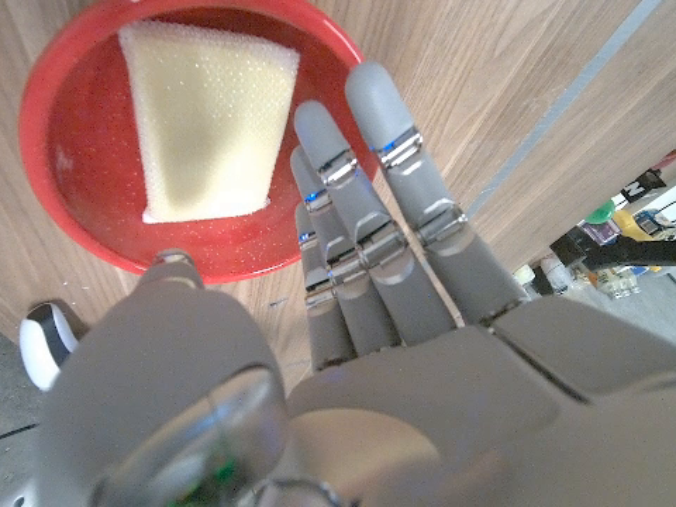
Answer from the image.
pixel (537, 203) behind the pale yellow sponge near (211, 120) (depth)	10.7 in
pixel (502, 171) behind pixel (203, 96) (depth)	7.7 in
pixel (249, 209) behind pixel (97, 151) (depth)	2.6 in
which nearer pixel (109, 166) vs pixel (117, 62)	pixel (117, 62)
